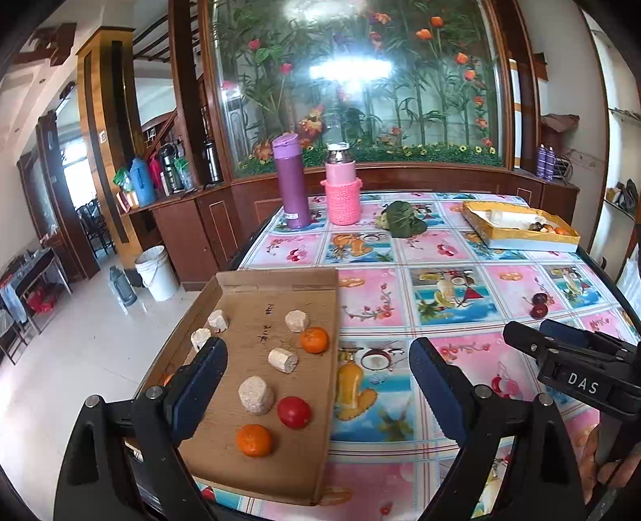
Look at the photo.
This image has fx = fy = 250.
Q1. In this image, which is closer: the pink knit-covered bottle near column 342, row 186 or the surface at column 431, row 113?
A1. the pink knit-covered bottle near column 342, row 186

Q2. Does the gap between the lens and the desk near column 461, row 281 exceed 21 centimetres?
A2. yes

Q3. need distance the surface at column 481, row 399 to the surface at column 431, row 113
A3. about 158.1 centimetres

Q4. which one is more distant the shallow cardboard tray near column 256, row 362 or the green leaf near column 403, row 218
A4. the green leaf

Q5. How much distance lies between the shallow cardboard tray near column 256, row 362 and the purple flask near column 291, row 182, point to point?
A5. about 40.7 centimetres

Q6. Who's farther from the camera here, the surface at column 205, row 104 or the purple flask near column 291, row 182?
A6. the surface at column 205, row 104

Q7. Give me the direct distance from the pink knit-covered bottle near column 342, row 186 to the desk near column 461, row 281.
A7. about 31.6 centimetres

